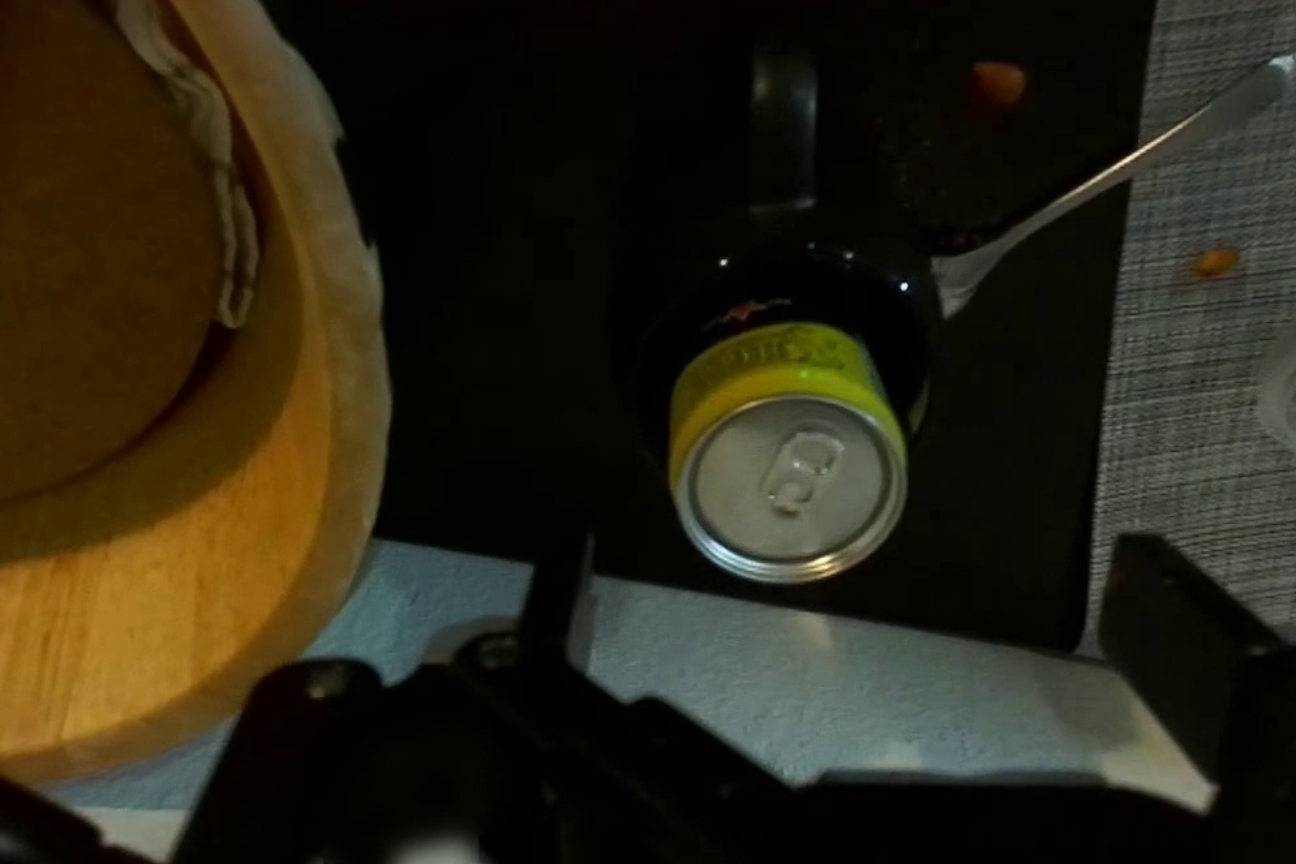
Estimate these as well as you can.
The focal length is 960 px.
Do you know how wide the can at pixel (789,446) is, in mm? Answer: 55
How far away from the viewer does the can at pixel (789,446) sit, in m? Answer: 0.217
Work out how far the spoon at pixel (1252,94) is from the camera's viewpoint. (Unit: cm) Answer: 32.4
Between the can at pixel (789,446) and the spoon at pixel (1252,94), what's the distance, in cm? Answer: 23.5
